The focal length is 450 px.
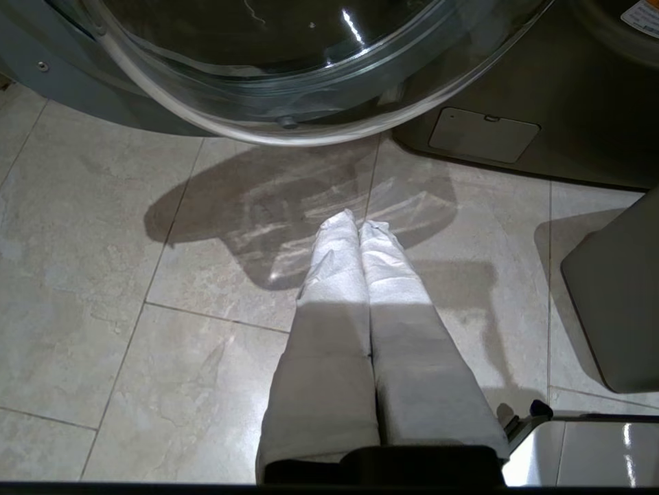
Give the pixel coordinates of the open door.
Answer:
[288,69]

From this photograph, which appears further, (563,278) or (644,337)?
(563,278)

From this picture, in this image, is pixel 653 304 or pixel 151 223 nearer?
pixel 653 304

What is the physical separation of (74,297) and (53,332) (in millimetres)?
63

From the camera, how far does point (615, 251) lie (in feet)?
2.075

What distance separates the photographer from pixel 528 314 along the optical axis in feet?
2.465

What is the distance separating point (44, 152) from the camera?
0.831 metres

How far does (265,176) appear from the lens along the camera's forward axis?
83.0 cm

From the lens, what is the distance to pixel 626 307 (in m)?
0.627

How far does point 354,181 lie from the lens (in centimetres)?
83.5

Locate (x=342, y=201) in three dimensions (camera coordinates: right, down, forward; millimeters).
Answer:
(22, -85, 819)

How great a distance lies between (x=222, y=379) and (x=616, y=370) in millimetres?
598

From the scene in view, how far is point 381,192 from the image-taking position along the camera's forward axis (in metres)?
0.828

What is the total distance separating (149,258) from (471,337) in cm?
55.8

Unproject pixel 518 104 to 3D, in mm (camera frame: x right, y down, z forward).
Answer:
(286, -218, 685)

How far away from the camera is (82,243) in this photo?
0.762m

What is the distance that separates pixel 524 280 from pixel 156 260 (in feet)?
2.092
